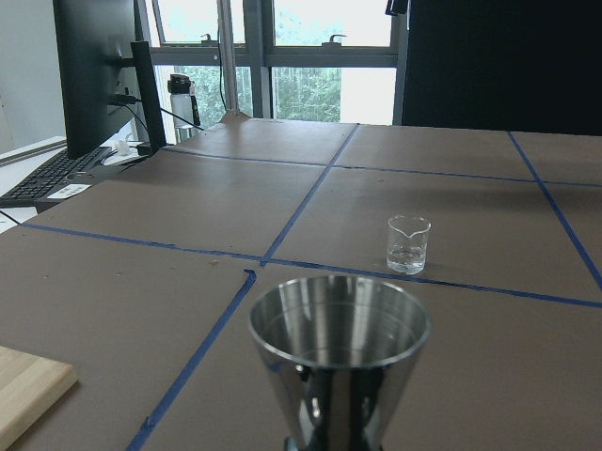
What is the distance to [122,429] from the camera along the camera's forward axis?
1.100 ft

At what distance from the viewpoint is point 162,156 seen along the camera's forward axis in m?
0.981

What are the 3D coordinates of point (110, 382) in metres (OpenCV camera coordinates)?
(-0.165, 0.134, 0.377)

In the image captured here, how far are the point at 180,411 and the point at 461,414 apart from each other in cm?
22.4

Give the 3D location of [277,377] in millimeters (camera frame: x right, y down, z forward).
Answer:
(-9, 60, 174)

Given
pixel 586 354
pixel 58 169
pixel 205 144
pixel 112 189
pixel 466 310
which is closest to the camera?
pixel 586 354

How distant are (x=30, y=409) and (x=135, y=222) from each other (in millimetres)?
372

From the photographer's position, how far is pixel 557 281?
20.21 inches

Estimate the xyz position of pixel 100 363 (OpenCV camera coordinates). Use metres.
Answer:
(-0.184, 0.124, 0.400)

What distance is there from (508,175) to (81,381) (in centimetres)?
78.9

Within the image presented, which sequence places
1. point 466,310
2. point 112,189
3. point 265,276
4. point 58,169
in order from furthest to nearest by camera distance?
1. point 58,169
2. point 112,189
3. point 265,276
4. point 466,310

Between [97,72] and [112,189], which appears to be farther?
[97,72]

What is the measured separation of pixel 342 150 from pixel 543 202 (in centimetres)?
43.9

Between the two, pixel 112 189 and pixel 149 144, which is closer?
pixel 112 189

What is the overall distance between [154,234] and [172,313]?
0.656ft

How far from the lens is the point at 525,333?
0.432 metres

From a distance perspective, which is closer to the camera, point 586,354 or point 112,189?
point 586,354

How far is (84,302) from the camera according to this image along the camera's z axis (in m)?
0.486

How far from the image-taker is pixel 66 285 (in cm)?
51.5

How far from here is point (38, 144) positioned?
141.8 centimetres

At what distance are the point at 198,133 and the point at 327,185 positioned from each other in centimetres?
51.3

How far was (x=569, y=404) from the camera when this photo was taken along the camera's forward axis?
1.156 ft

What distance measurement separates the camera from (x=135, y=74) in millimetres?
1101
